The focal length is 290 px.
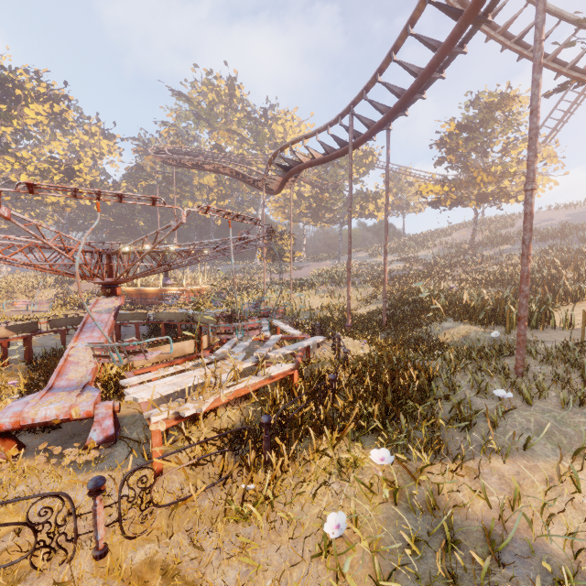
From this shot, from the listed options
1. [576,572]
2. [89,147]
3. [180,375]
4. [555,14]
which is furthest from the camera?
[89,147]

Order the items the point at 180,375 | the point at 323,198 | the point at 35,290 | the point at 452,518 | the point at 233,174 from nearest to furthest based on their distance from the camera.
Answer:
the point at 452,518 → the point at 180,375 → the point at 233,174 → the point at 35,290 → the point at 323,198

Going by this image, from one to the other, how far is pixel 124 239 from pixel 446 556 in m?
76.8

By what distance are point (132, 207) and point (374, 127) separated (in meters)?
69.2

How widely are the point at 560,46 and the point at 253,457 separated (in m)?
20.1

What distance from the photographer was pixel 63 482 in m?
3.71

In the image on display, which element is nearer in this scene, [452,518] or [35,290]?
[452,518]

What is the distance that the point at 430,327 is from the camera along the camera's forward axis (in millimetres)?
11336

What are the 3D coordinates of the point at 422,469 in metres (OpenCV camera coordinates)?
(1.59, 2.16, 3.59)

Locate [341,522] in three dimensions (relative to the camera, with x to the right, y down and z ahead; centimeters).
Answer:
(45, 212, 271)

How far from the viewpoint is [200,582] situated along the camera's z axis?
8.89 feet

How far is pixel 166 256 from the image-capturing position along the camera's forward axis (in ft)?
95.0

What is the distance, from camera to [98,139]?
213 ft

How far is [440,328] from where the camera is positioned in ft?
37.7

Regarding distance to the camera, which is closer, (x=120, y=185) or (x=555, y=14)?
(x=555, y=14)

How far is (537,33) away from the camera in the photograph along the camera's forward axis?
5488mm

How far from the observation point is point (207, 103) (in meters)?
64.1

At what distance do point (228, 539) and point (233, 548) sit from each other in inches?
5.5

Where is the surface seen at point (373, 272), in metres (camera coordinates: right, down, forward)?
(10.14, -2.61, 37.09)

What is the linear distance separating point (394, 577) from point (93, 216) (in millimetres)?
84981

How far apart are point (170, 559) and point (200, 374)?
3.35 meters

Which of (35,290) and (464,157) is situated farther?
(35,290)

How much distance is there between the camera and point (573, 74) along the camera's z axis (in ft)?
39.5
